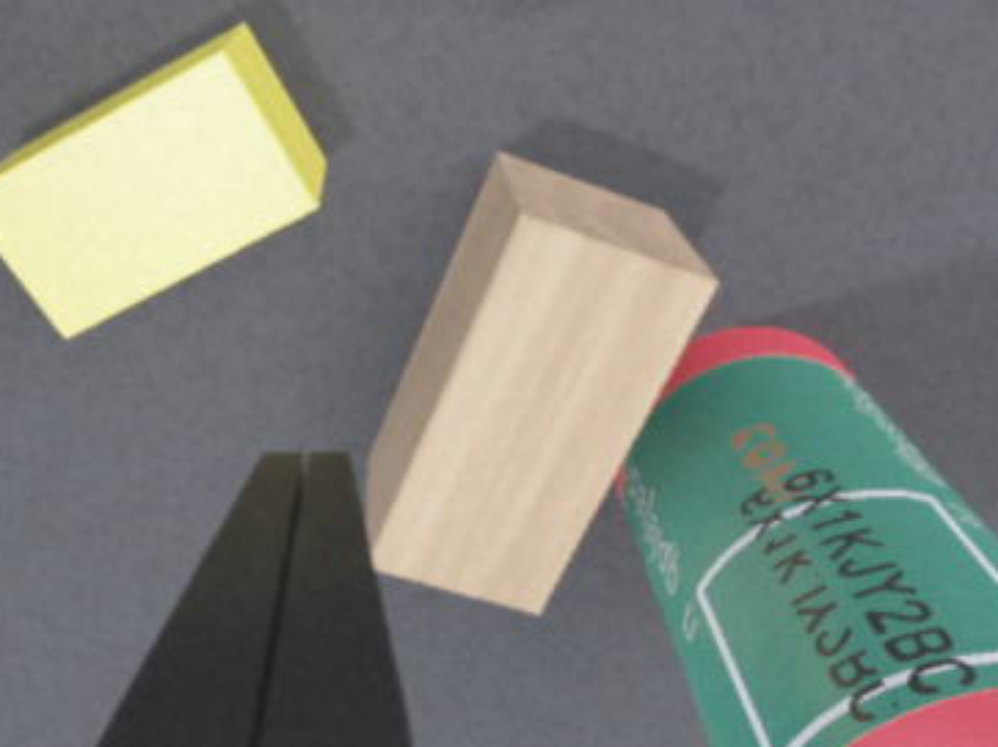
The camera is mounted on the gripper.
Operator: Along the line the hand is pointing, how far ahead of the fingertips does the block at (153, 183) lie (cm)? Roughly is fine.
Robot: 10
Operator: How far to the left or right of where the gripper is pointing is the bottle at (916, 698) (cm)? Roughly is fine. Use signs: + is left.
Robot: -9
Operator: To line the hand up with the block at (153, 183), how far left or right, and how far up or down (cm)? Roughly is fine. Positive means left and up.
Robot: 4, 0
